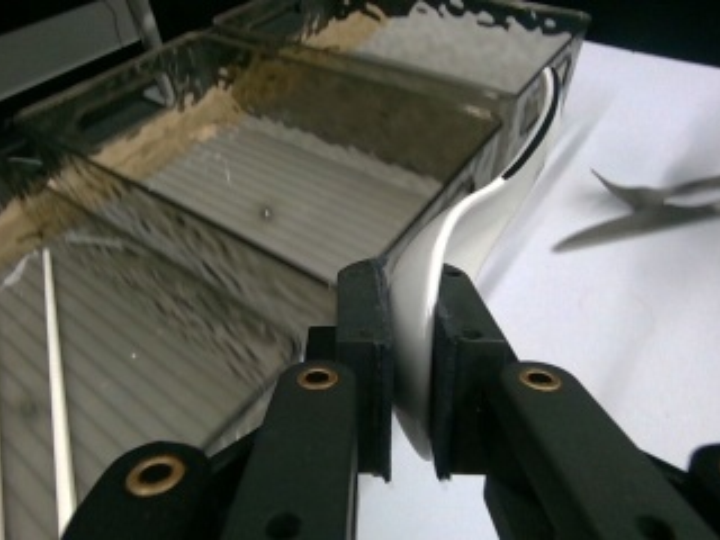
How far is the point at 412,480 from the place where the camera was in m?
0.22

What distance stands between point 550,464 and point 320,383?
3.2cm

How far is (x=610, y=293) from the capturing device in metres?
0.28

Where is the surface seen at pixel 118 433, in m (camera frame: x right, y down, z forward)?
(-0.117, 0.079, 0.233)

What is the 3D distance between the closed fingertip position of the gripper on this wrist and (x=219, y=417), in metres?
0.16

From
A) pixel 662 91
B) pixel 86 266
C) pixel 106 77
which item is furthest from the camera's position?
pixel 662 91

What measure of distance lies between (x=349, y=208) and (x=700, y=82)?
13.86 inches

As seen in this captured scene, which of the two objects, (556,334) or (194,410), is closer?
(194,410)

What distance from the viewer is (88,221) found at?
0.24 m

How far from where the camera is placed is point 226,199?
1.156 feet

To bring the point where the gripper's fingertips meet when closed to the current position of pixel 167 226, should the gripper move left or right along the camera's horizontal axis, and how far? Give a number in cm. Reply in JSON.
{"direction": "left", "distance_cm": 11.0}

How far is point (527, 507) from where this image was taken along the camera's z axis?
6.3 cm

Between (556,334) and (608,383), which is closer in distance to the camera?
(608,383)

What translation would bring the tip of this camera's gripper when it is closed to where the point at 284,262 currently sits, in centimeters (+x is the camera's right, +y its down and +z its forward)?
(-4.1, -1.0, 9.1)

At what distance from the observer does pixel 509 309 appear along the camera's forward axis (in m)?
0.28

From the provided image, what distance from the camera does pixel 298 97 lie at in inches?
14.32

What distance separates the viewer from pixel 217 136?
1.349 feet

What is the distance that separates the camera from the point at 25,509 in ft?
0.69

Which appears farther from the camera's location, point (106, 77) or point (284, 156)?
point (284, 156)

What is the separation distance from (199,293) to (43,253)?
0.17 m

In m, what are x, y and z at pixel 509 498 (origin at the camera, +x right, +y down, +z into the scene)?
(0.021, 0.032, 0.068)

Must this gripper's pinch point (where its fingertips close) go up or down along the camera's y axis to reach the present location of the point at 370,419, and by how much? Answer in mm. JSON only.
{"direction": "down", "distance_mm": 19}

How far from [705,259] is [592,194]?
80 mm

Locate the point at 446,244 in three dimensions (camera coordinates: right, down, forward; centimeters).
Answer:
(1.9, -0.6, 10.7)

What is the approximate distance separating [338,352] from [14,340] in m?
0.27

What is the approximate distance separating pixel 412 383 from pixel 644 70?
49.1 centimetres

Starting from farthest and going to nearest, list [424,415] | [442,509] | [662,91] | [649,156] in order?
[662,91] > [649,156] > [442,509] > [424,415]
